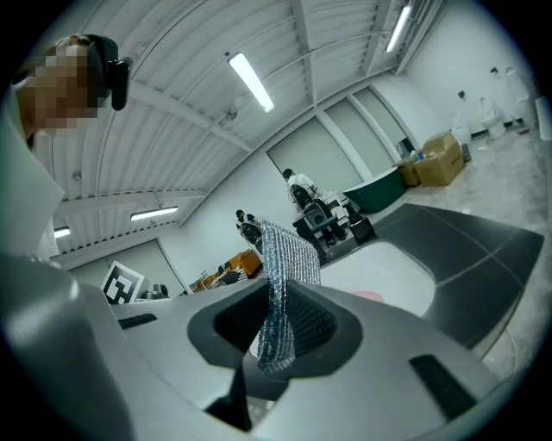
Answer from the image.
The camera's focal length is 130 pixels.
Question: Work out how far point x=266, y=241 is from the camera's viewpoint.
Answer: 11.8 cm from the camera.

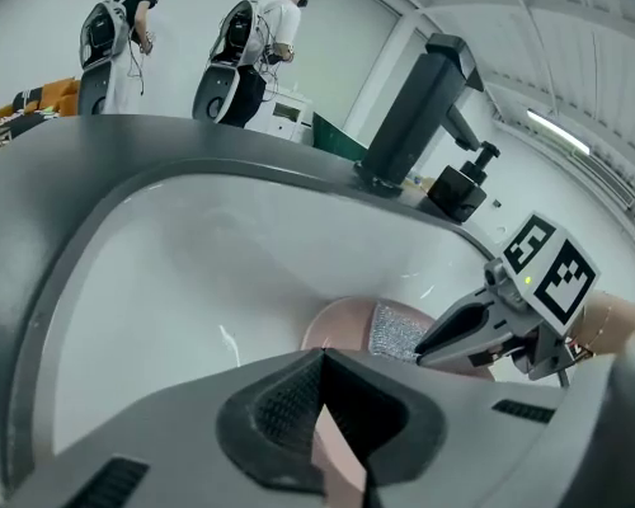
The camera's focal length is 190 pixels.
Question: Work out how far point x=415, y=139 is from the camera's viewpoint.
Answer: 16.6 cm from the camera.

